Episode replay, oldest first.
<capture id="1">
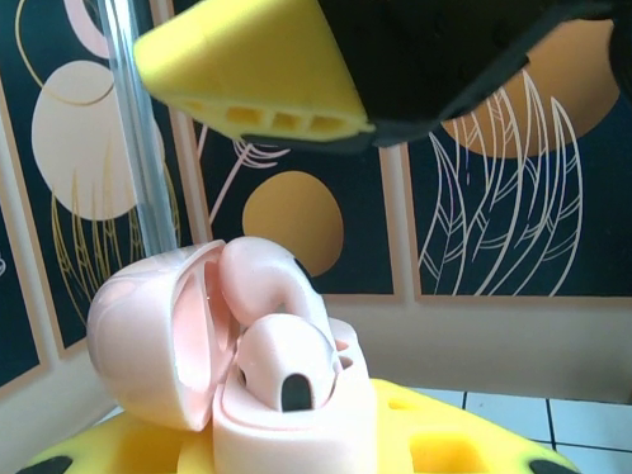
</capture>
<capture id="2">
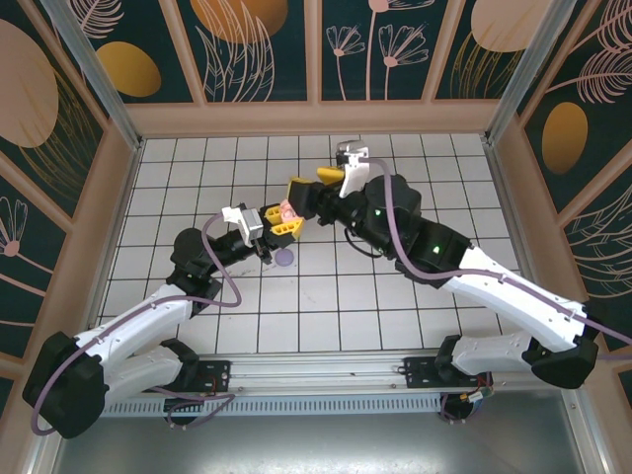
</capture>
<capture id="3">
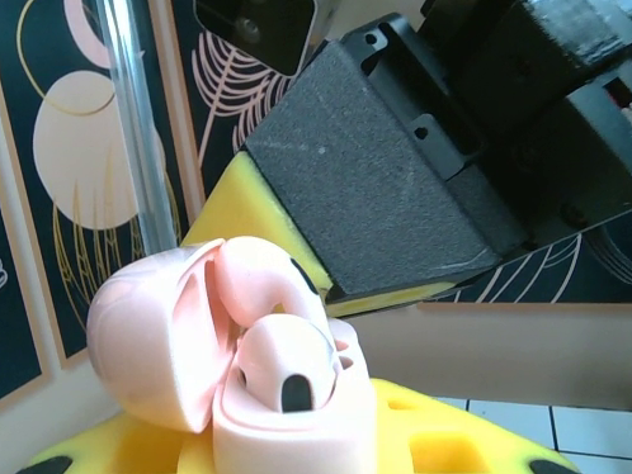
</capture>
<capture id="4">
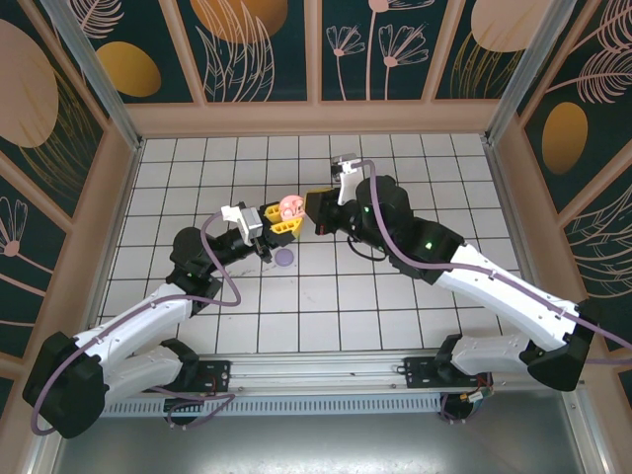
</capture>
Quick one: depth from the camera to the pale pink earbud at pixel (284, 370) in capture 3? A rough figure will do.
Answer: The pale pink earbud at pixel (284, 370) in capture 3 lies at roughly 6 cm from the camera.
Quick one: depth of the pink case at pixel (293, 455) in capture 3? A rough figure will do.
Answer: The pink case at pixel (293, 455) in capture 3 appears at a camera distance of 5 cm.
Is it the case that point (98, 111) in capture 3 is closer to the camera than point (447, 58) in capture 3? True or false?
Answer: false
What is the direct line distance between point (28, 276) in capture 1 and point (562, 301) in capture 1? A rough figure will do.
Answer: As the crow flies, point (28, 276) in capture 1 to point (562, 301) in capture 1 is 73 cm.
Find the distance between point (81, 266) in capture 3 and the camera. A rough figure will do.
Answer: From the look of it, point (81, 266) in capture 3 is 74 cm from the camera.
